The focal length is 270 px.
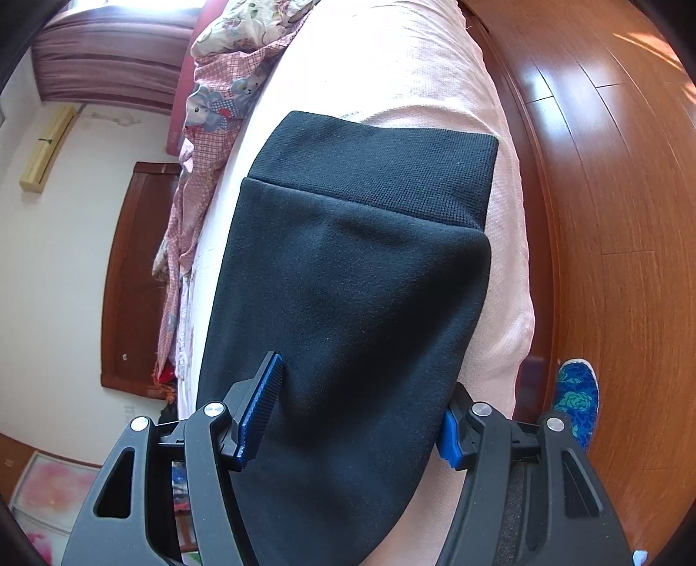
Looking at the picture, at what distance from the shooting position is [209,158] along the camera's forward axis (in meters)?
0.498

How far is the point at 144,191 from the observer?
149.2 cm

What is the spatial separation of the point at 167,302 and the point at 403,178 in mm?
1378

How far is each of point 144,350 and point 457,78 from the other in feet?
6.857

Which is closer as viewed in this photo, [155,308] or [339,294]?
[339,294]

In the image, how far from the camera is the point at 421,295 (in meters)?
0.087

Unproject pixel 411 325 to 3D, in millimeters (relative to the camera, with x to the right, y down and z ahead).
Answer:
(21, 11, 89)

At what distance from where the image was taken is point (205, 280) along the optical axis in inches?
16.75

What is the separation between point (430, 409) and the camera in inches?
3.17

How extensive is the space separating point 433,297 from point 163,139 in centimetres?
248.5

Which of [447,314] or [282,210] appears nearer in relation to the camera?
[447,314]

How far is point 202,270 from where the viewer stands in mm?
501

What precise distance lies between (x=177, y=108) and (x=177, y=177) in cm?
70.6

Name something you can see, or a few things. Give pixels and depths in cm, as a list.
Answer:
- pants [348, 278]: 10.0 cm
- patterned quilt [217, 109]: 40.0 cm

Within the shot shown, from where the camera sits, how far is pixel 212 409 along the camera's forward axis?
0.072 m

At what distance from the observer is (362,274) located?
0.320ft

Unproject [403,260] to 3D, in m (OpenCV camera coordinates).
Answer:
(0.019, -0.011, 0.089)

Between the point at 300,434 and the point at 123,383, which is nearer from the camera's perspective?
the point at 300,434
